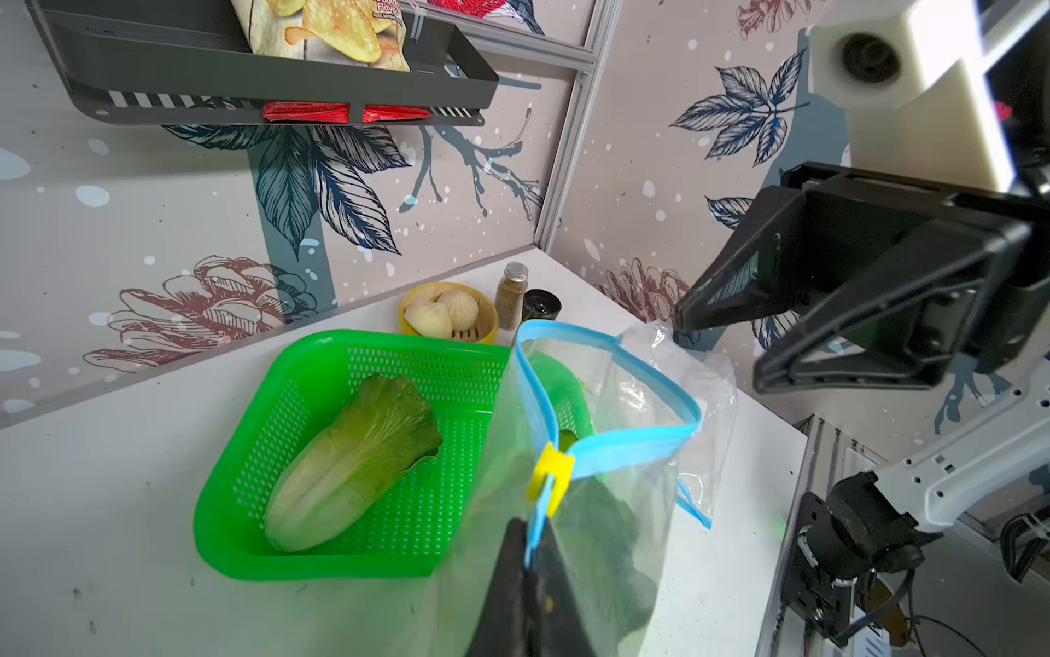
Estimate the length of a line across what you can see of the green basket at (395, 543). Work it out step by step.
Actual size ~ 26.3 cm
Edges: (310, 578), (381, 333)
Size in the image = sqrt((381 - 310)**2 + (578 - 333)**2) = 255 px
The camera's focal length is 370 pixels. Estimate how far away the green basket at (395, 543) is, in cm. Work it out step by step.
Distance = focal length * actual size / size in the image = 370 * 26.3 / 255 = 38.2 cm
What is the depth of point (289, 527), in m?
0.335
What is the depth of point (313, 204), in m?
0.576
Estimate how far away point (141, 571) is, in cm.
33.5
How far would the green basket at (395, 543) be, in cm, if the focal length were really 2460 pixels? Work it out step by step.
Distance = focal length * actual size / size in the image = 2460 * 26.3 / 255 = 253.7 cm
